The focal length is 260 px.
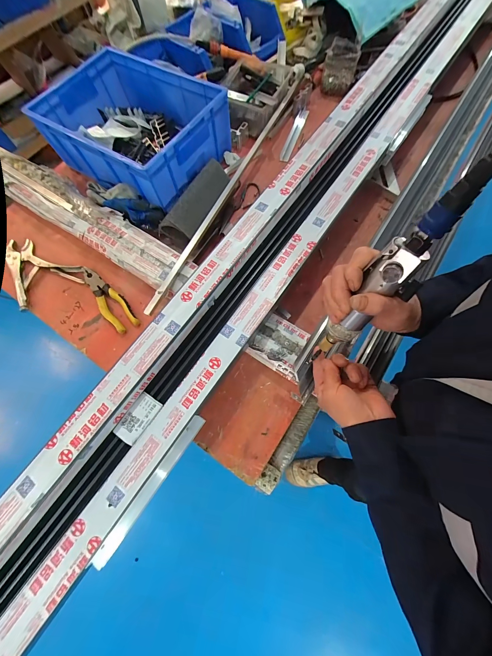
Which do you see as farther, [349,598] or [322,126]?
[349,598]

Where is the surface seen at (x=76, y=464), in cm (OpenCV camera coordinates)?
(-22.5, 18.1, 33.9)

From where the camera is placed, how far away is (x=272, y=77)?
0.716 metres

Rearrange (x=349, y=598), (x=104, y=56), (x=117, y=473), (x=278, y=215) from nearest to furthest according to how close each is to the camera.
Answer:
(x=117, y=473)
(x=278, y=215)
(x=104, y=56)
(x=349, y=598)

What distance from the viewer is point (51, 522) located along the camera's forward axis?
328 mm

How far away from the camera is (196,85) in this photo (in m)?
0.600

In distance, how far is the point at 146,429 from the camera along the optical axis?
37.7 centimetres

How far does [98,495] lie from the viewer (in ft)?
1.152

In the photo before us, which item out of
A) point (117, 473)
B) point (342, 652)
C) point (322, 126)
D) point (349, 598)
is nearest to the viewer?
point (117, 473)

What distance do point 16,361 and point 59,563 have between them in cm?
174.0

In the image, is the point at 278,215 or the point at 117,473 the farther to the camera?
the point at 278,215

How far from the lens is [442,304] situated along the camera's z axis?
307 millimetres

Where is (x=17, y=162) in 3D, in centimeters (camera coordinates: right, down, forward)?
(-58.2, -42.2, 65.3)

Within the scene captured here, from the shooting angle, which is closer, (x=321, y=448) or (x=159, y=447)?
(x=159, y=447)

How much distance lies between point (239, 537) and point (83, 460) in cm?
139.7

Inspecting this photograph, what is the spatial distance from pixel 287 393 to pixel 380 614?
1218 mm

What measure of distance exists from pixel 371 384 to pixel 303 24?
109.7 cm

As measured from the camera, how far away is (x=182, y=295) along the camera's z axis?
0.417 m

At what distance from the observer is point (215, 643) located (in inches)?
44.76

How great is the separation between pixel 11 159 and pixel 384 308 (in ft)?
3.062

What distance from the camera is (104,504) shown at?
34.6 cm

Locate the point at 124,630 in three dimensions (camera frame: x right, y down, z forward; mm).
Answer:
(-525, 1311, 1111)

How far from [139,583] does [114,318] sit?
1.423 meters
